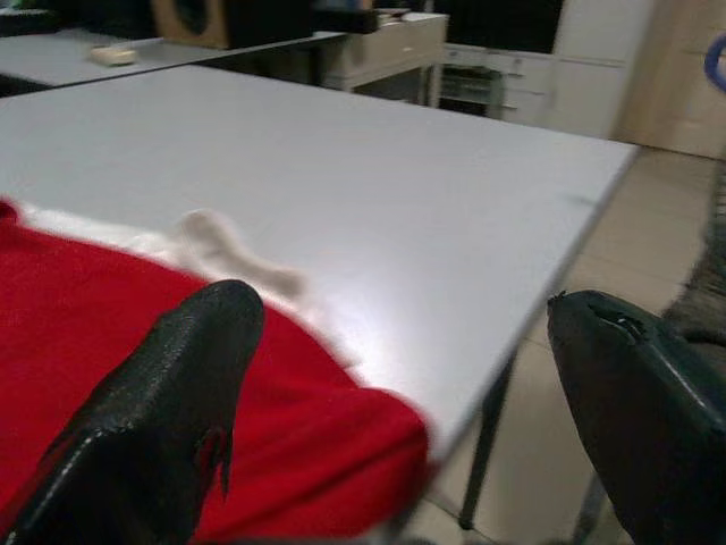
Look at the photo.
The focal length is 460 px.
Operator: i need the depth for the red cloth at column 75, row 312
Robot: 20.9 centimetres
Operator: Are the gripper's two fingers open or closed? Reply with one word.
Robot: Open
Operator: what's the real distance the red cloth at column 75, row 312 to the point at column 191, row 450
Robot: 17.7 centimetres
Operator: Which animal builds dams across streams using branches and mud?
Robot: The beaver
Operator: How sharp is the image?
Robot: It is somewhat blurry, especially around the fabric and the background.
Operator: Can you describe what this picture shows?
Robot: Two dark gripper fingers are in front of a pale table with red and white fabric on it, in a room with cabinets and a tiled floor.
